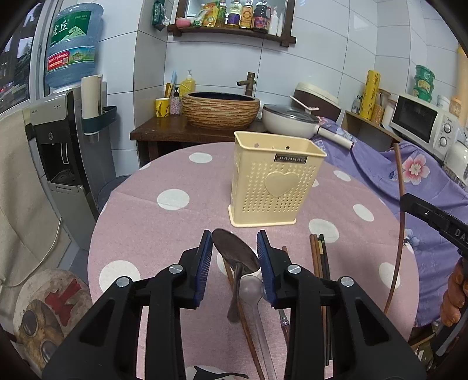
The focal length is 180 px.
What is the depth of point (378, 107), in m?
0.813
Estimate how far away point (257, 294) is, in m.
0.218
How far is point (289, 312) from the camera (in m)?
0.195
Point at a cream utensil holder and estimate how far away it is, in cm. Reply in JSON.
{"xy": [274, 184], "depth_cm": 27.2}
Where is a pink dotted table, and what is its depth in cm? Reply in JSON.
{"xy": [163, 222], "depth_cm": 30.6}
